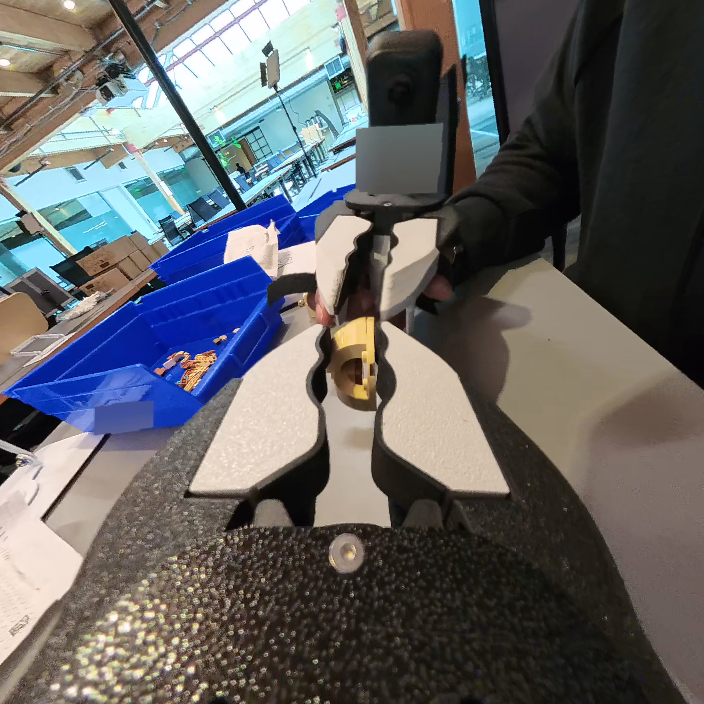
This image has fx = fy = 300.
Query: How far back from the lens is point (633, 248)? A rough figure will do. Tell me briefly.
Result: I'd say 0.20 metres.
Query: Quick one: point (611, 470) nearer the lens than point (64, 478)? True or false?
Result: True.
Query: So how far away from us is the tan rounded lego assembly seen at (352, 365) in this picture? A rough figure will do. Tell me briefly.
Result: Close to 0.13 metres.
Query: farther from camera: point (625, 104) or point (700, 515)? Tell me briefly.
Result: Farther: point (625, 104)
